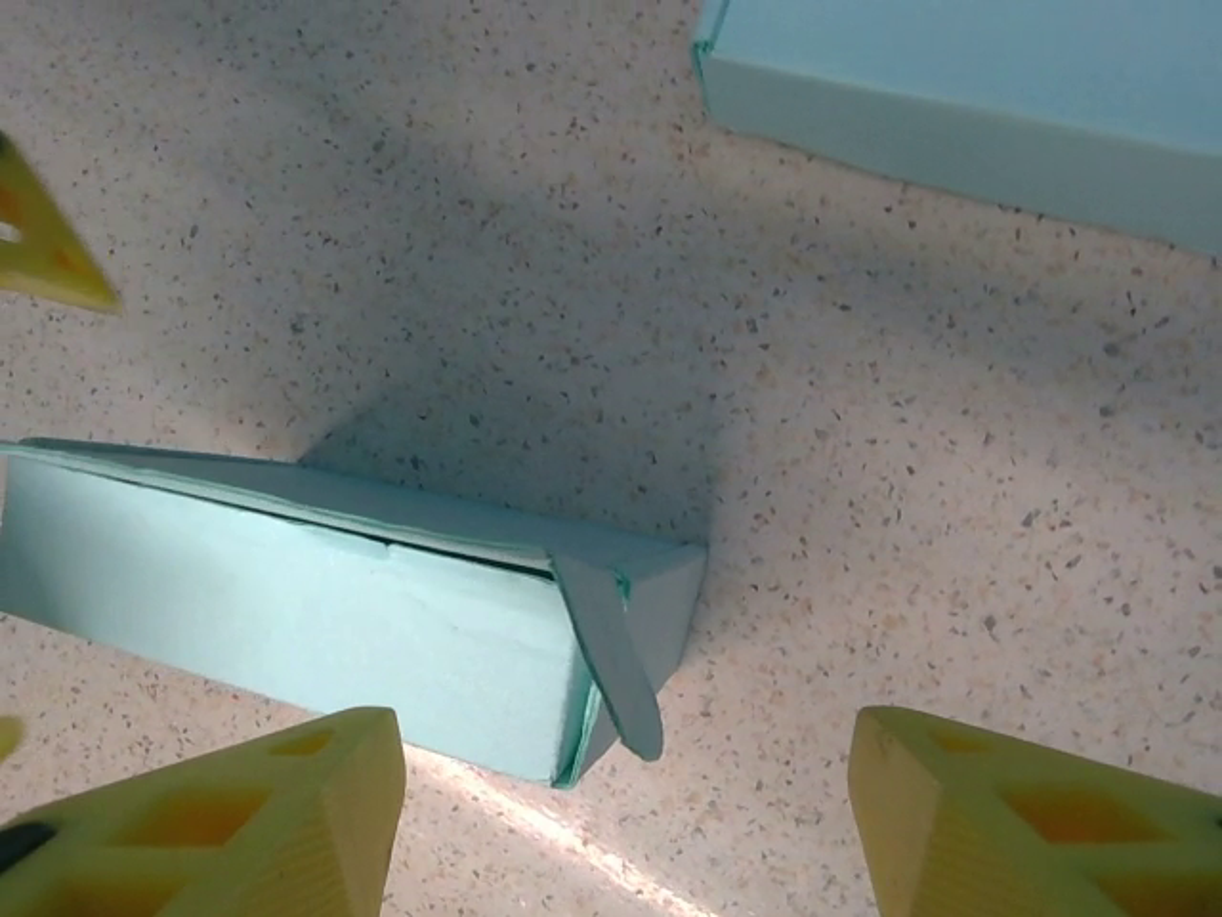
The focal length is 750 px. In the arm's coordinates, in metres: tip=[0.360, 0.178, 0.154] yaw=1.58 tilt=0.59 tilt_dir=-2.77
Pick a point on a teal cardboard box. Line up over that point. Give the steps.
Teal cardboard box: pixel (520, 639)
Spot straight below the gripper: (732, 615)
Offset right in the picture ≈ -0.029 m
Offset up in the picture ≈ 0.007 m, after correcting for the viewing angle (in raw pixels, the point is below the landing spot)
Picture right, in the arm's axes = (cos(yaw), sin(yaw)) = (cos(1.58), sin(1.58)) = (-0.009, 1.000)
Picture up, in the arm's axes = (-sin(yaw), cos(yaw)) = (-1.000, -0.009)
Move = offset right × picture right + offset up × picture up = -0.029 × (-0.009, 1.000) + 0.007 × (-1.000, -0.009) = (-0.007, -0.029) m
New position = tip + move = (0.360, 0.178) + (-0.007, -0.029) = (0.353, 0.149) m
Length of the move = √((-0.007)² + (-0.029)²) = 0.030 m
Lined up before moving (within 0.02 m)? 0.030 ≥ 0.02, so no
